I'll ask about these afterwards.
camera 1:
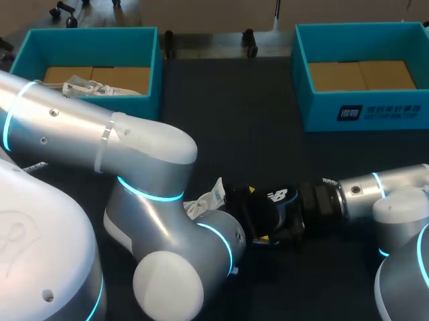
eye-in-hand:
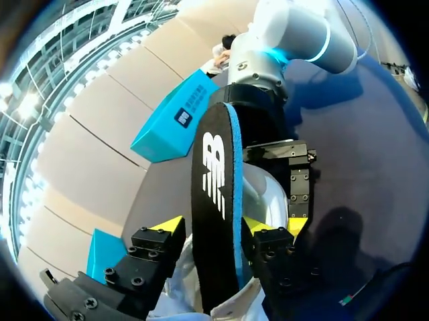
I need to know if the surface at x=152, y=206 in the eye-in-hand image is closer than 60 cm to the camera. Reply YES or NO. YES
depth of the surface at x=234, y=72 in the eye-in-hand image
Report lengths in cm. 18.0
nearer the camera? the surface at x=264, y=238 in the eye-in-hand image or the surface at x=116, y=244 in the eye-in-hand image surface at x=264, y=238 in the eye-in-hand image
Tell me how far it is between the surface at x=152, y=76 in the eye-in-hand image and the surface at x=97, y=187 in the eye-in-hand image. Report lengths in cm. 178.8
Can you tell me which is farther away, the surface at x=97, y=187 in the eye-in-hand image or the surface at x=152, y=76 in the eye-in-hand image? surface at x=152, y=76 in the eye-in-hand image
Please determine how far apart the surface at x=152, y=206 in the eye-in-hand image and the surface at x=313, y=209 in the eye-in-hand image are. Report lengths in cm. 43.1
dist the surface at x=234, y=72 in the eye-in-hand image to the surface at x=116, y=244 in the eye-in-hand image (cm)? 64.9
